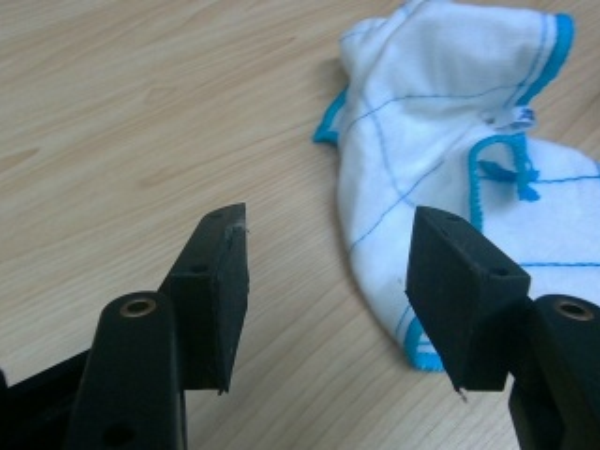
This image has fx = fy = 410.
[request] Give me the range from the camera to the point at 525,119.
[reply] Somewhere near 21.0 centimeters.
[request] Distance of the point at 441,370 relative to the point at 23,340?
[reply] roughly 17.0 centimeters
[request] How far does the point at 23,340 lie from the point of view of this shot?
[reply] It's about 16.2 centimeters away.
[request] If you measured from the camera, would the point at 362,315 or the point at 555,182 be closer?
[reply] The point at 362,315 is the nearer one.
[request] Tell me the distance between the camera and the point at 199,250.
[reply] Its depth is about 8.4 centimeters.
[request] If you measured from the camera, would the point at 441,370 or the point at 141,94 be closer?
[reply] Pretty sure it's the point at 441,370.
